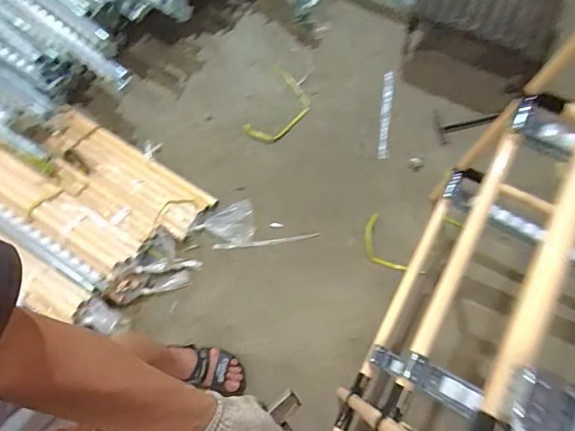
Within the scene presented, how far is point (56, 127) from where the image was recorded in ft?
4.469

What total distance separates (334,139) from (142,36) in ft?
2.638

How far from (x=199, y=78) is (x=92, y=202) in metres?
0.594

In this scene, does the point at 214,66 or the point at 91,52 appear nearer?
the point at 91,52

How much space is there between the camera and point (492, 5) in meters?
1.329

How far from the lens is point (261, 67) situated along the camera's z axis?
1561 mm

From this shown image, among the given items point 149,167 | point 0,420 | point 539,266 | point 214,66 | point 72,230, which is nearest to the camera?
point 539,266

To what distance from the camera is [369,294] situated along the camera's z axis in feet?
4.161

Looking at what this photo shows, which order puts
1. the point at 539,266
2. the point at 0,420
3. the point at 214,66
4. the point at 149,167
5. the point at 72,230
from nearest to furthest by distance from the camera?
the point at 539,266
the point at 0,420
the point at 72,230
the point at 149,167
the point at 214,66

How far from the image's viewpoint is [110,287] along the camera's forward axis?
120.5 centimetres

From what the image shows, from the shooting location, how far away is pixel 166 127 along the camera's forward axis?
154.8 centimetres

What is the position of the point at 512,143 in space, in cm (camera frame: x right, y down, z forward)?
(40.2, -12.9, 77.1)

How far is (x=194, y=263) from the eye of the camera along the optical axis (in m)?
1.292

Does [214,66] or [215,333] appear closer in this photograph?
[215,333]

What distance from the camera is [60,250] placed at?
1211 mm

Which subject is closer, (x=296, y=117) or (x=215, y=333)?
(x=215, y=333)

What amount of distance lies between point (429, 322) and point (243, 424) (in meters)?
0.357

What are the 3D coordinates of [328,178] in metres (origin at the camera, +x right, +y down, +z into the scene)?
(0.136, -0.121, 1.415)

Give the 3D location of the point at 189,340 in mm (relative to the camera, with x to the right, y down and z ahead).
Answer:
(-282, 359, 1222)

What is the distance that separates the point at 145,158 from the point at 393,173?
81.1cm

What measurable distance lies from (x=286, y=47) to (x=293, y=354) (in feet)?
3.450

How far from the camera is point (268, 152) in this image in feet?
4.700

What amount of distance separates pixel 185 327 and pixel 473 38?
4.022ft
